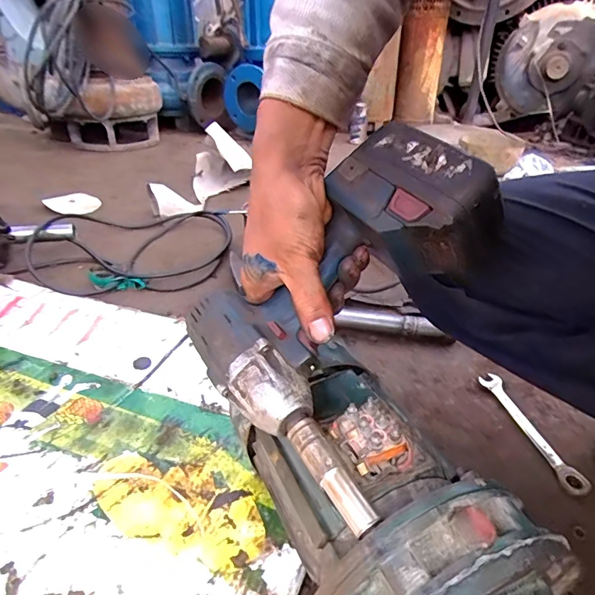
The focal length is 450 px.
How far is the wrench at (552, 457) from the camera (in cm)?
53.0
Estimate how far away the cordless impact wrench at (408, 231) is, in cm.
31.8
